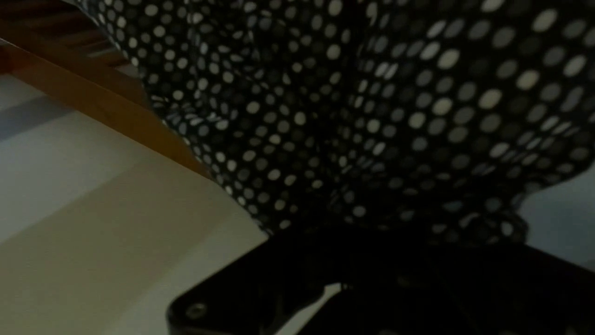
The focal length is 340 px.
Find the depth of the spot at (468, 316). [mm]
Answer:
Roughly 76 mm from the viewpoint.
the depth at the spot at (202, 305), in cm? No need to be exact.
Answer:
The camera is 9 cm from the spot at (202, 305).
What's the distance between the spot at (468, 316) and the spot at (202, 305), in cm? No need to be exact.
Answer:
Estimated: 6 cm.
